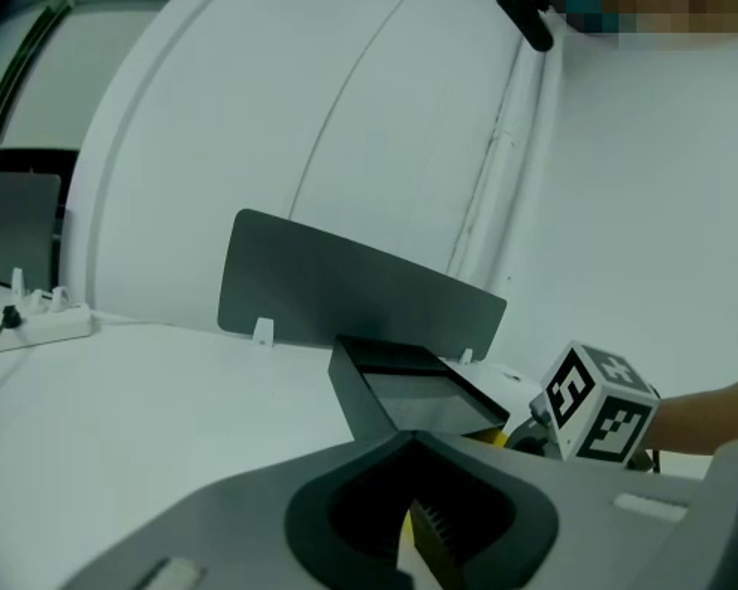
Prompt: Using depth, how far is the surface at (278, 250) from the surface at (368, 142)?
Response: 38.1 cm

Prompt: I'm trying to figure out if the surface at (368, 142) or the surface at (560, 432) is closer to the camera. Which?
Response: the surface at (560, 432)

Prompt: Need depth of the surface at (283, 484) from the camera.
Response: 4.8 cm

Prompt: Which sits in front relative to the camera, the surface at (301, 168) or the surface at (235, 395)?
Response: the surface at (235, 395)

